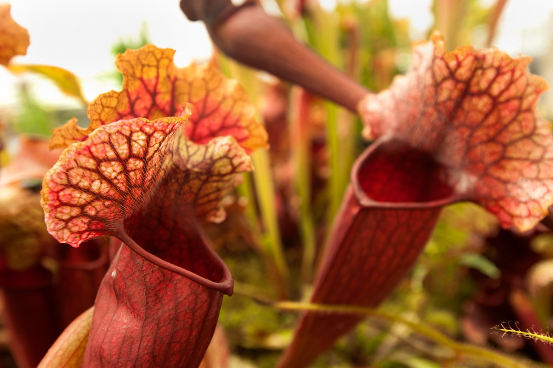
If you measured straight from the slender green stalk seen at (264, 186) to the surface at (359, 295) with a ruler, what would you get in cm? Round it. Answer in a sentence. Measured in 3D, the distance from the slender green stalk seen at (264, 186) to the surface at (359, 295) is 16 cm.
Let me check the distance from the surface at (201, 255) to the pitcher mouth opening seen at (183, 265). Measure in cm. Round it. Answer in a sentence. The 3D distance between the surface at (201, 255) and the pitcher mouth opening seen at (183, 265) comes to 1 cm.
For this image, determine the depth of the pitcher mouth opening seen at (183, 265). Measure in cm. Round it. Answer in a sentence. The pitcher mouth opening seen at (183, 265) sits 19 cm from the camera.
